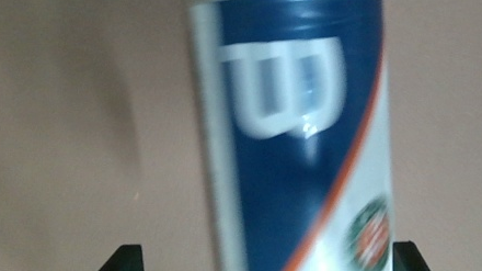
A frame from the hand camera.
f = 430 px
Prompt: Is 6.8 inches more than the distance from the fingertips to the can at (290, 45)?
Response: Yes

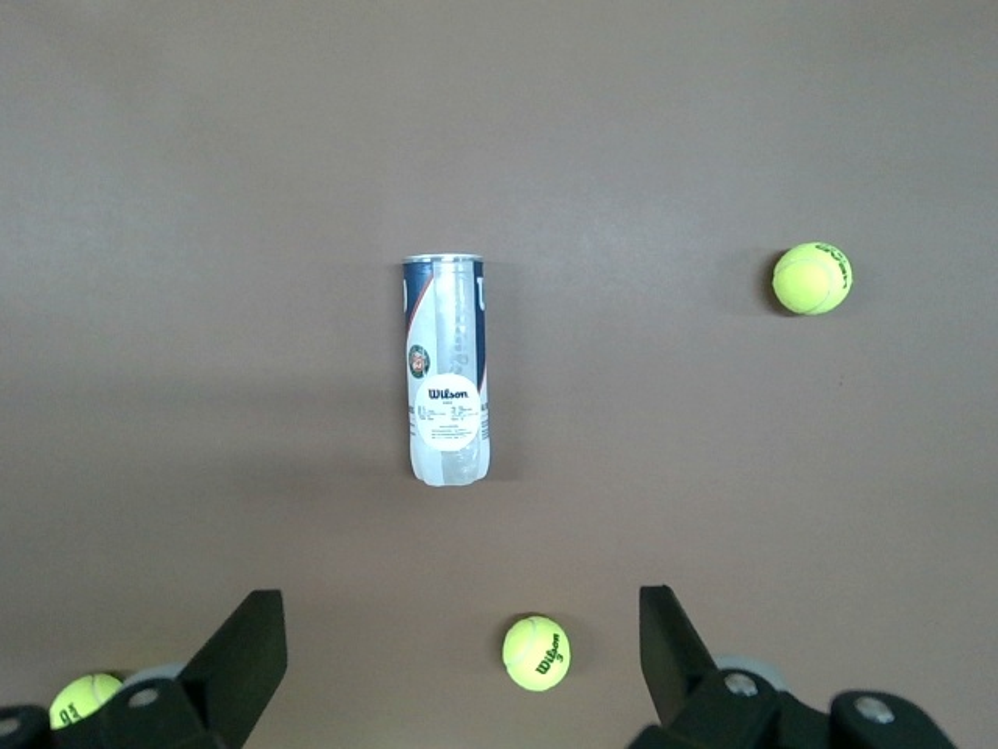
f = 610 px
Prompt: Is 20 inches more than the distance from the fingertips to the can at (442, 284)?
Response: Yes

